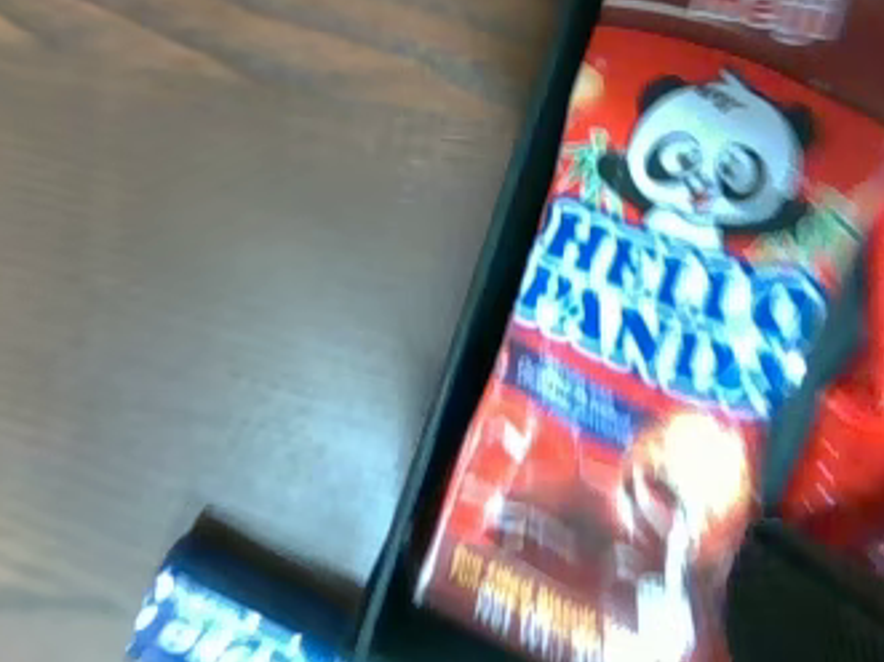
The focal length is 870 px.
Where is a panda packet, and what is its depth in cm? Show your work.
Location: (759, 65)
Edge pixels: (524, 273), (804, 362)
Size in the image = sqrt((804 - 524)^2 + (362 - 273)^2) = 294 px
Real size ≈ 5.2 cm
Depth = focal length * real size / size in the image = 870 * 5.2 / 294 = 15.4 cm
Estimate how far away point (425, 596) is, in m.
0.181
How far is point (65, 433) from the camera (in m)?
0.293
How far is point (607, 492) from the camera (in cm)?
16.8
